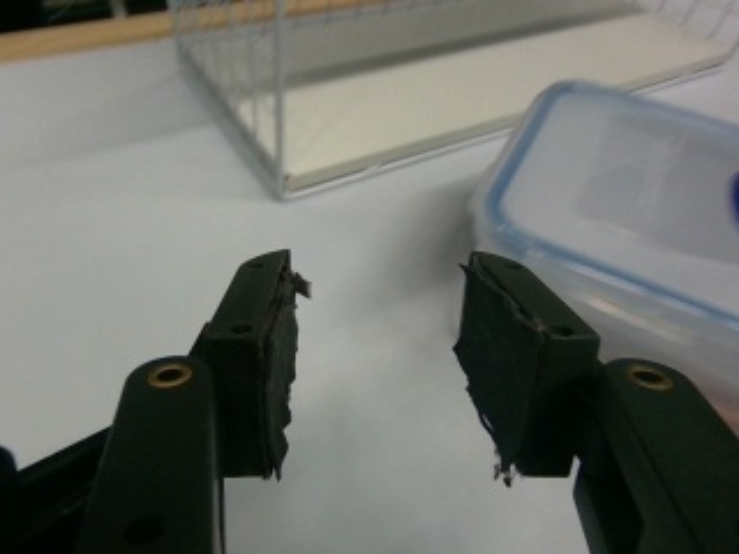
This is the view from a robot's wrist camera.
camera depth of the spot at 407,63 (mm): 351
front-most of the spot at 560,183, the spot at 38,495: spot at 38,495
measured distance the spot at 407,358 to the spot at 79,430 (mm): 125
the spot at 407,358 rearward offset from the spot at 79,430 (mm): 37
